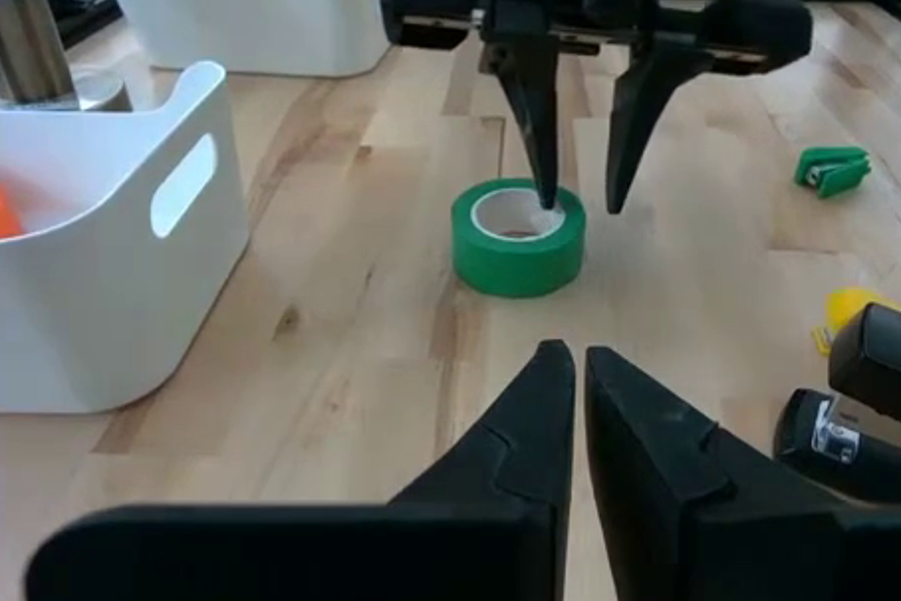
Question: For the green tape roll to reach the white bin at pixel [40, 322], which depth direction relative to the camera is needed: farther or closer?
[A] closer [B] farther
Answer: [A] closer

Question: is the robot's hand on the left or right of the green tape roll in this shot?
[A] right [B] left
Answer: [A] right

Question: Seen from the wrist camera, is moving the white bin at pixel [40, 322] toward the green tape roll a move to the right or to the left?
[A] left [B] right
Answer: [B] right

